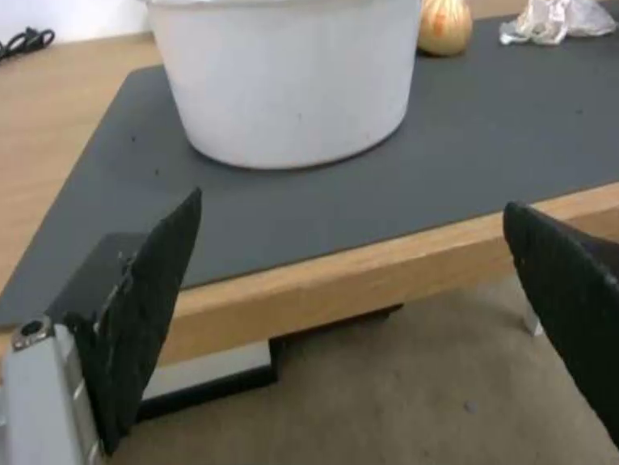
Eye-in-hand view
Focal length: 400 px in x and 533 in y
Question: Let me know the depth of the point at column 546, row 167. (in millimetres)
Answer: approximately 261 millimetres

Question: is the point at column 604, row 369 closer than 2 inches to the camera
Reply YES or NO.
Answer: NO

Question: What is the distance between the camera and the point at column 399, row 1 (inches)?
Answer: approximately 10.1 inches

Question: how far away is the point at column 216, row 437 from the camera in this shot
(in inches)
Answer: approximately 41.8 inches

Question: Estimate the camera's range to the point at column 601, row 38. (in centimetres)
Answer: approximately 46.4 centimetres

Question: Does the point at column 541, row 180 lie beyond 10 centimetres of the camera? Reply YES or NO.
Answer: YES

